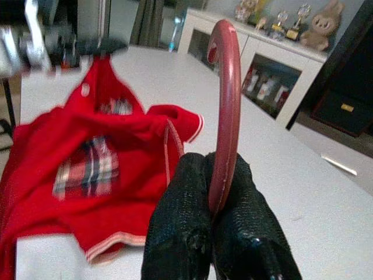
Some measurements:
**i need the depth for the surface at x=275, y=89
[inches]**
48.1in

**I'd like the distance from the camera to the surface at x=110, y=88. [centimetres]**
40.4cm

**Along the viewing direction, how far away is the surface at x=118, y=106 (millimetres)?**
422mm

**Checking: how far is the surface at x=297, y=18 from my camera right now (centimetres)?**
127.2cm

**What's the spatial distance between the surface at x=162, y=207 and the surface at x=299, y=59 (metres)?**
1.187m

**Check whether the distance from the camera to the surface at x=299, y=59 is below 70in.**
Yes

